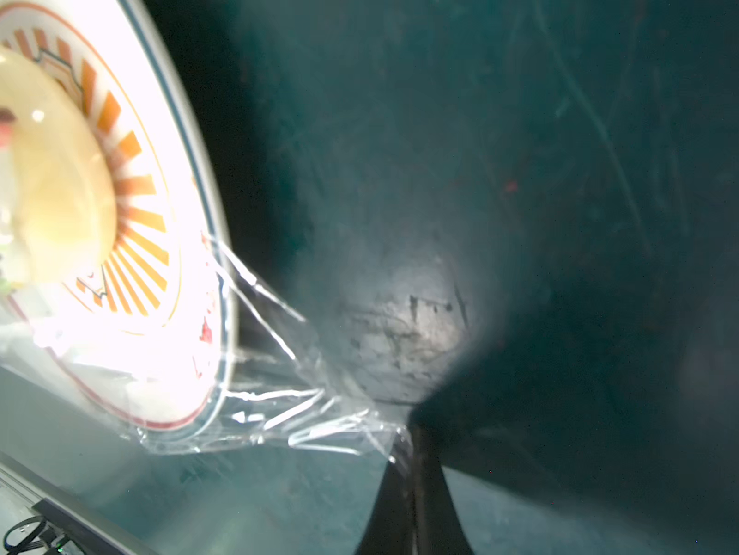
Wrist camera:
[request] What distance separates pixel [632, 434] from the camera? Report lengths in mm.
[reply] 65 millimeters
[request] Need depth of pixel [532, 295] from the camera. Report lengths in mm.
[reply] 67 millimeters
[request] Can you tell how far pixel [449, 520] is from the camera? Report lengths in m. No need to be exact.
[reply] 0.06 meters
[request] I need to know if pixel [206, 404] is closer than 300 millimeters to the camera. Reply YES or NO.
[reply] YES
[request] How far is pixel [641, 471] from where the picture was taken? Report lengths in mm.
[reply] 67 millimeters
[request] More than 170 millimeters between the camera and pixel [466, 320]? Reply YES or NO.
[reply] NO
